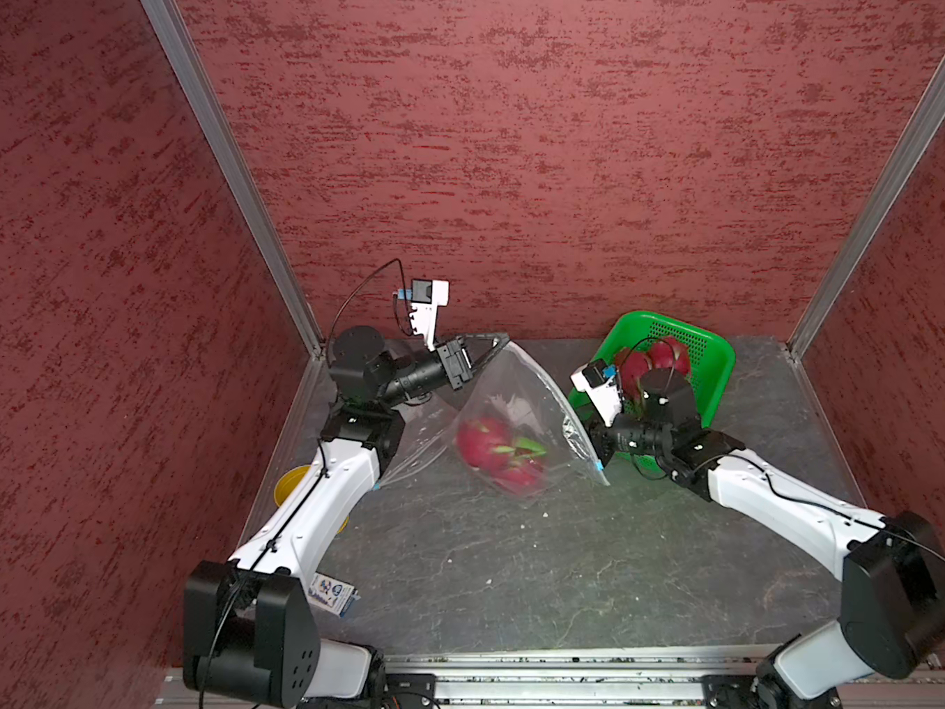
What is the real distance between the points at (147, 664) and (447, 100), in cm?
97.9
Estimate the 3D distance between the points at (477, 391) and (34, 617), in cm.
57.4
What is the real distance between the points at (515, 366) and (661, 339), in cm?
53.7
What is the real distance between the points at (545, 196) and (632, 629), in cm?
78.4
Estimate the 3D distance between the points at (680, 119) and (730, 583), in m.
0.803
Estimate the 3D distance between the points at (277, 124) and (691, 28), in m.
0.692
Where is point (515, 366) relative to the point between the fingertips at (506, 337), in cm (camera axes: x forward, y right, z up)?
2.3, 1.2, -3.8
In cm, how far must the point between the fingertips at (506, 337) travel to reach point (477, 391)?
11.5
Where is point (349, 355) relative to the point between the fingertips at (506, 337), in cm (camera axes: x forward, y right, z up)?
-12.7, -17.0, -3.3
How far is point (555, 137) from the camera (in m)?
0.876
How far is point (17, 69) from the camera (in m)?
0.546
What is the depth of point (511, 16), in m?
0.742
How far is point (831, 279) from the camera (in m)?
1.092
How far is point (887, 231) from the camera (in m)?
0.966
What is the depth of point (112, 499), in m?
0.670
